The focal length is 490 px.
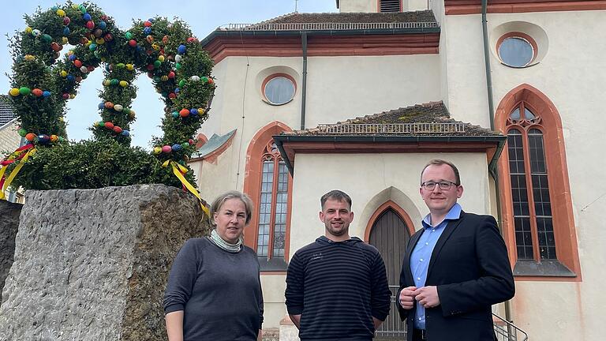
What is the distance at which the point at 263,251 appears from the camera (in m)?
13.1

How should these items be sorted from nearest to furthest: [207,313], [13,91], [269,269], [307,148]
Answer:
[207,313], [13,91], [307,148], [269,269]

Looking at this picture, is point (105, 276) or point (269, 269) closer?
point (105, 276)

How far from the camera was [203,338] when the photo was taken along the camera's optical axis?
2.79m

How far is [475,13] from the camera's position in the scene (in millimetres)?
12852

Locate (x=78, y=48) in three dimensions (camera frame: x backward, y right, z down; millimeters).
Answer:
(-5164, -2345, -1273)

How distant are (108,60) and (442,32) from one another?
1046cm

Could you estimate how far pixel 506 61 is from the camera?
41.9 feet

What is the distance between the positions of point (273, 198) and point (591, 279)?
7766mm

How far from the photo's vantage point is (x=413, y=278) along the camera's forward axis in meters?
2.84

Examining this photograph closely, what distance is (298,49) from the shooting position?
588 inches

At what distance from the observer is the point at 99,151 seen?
4.30 meters

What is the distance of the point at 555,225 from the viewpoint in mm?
11336

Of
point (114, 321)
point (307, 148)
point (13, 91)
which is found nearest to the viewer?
point (114, 321)

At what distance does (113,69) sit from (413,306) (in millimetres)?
3997

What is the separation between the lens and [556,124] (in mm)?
11758

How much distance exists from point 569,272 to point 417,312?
9.50 m

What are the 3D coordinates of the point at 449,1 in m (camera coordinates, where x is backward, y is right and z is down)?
(-12.91, 3.82, -4.40)

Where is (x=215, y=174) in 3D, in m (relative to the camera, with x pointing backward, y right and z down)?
(-13.54, -2.41, 0.10)

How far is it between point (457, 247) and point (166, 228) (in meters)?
2.28

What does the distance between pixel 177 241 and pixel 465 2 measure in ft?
37.3

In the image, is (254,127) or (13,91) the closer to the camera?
(13,91)

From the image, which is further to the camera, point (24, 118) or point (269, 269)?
point (269, 269)
